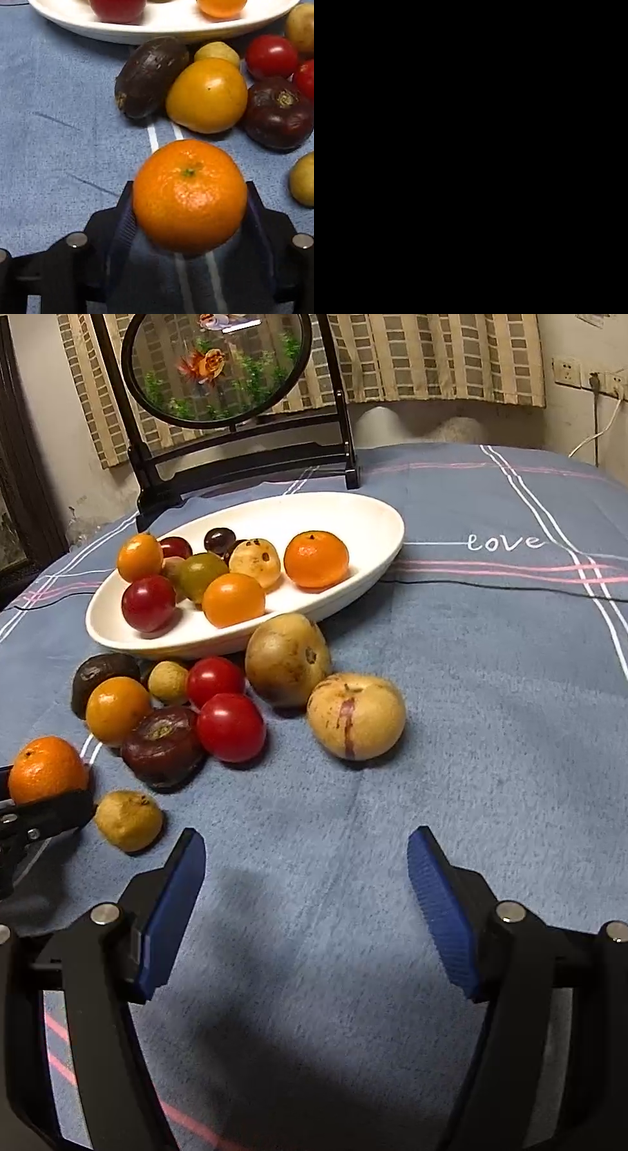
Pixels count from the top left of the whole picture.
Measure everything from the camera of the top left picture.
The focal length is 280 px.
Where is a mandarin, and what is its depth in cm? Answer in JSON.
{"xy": [189, 196], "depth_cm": 9.1}
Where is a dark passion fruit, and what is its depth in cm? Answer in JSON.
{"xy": [279, 114], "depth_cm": 13.3}
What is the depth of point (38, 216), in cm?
11.3
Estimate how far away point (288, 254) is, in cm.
7.3
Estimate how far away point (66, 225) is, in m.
0.113
